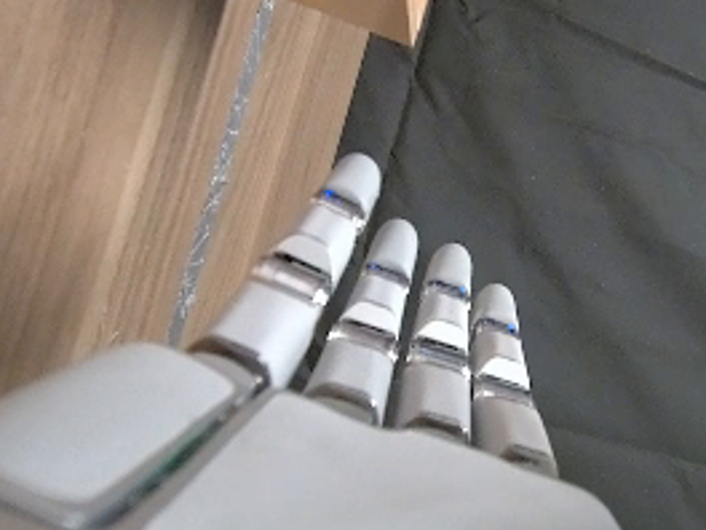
point x=589, y=78 depth from viewpoint (inches): 23.9
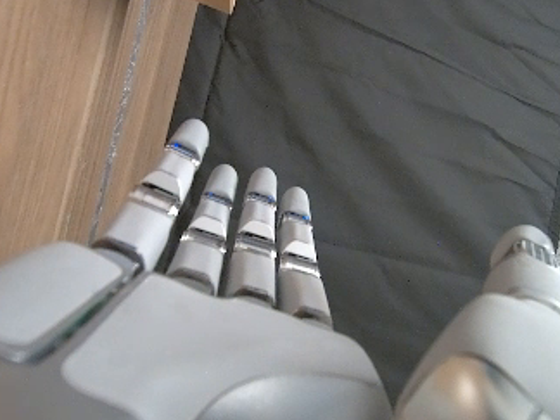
point x=500, y=208 depth from viewpoint (inches): 31.6
